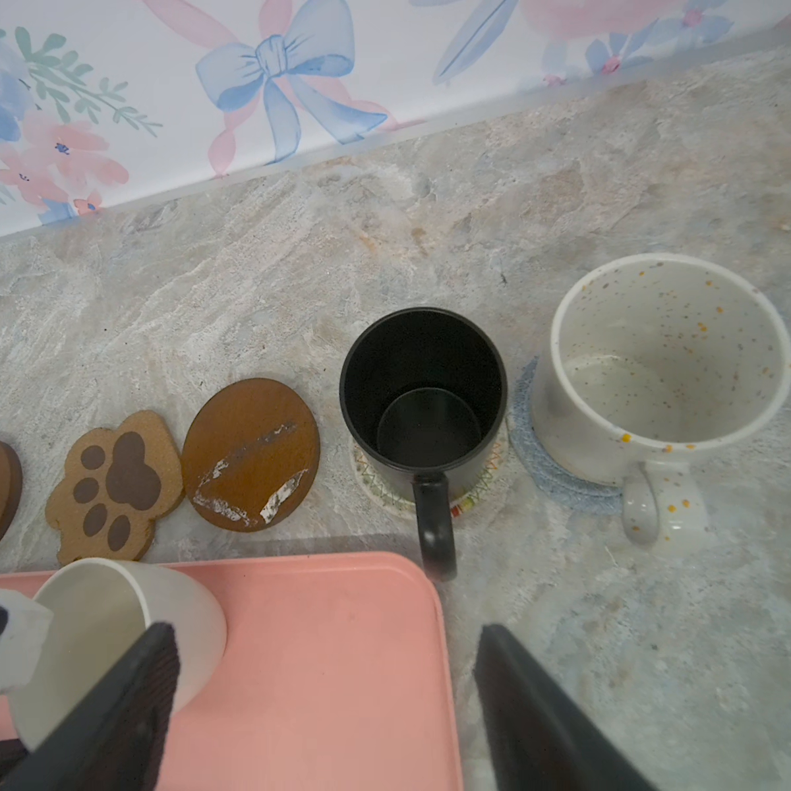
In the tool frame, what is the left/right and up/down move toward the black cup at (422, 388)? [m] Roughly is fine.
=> right 0.06 meters; down 0.05 meters
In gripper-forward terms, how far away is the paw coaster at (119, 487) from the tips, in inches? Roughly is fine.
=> 9 inches
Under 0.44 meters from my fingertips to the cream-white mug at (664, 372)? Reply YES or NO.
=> YES
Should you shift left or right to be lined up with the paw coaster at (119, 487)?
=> left
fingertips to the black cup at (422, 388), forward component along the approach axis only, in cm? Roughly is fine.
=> 22 centimeters
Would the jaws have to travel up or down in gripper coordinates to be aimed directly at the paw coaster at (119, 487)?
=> down
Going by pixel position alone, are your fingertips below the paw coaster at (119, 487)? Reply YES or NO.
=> YES
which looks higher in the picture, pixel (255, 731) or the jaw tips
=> the jaw tips
